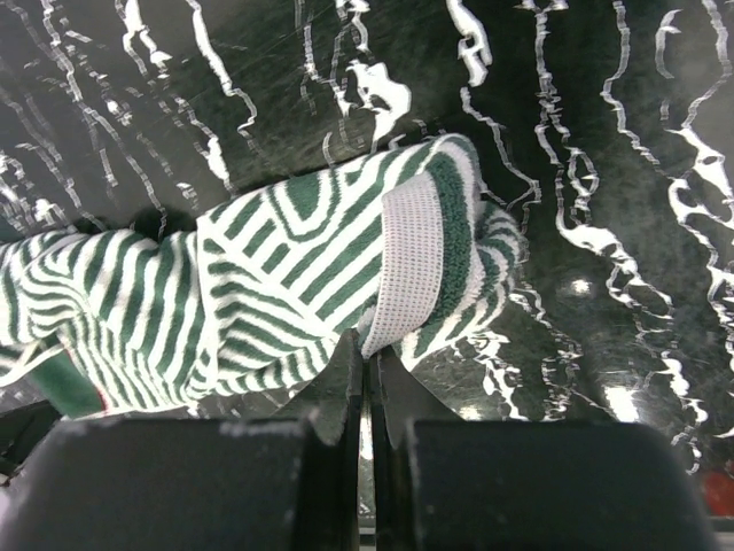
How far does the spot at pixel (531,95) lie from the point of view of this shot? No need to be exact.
approximately 23 centimetres

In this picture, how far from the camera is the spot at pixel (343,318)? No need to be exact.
approximately 29 centimetres

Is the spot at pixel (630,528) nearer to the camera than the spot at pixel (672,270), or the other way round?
the spot at pixel (630,528)

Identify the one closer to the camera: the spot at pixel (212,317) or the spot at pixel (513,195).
the spot at pixel (513,195)

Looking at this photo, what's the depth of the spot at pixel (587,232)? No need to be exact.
approximately 25 centimetres

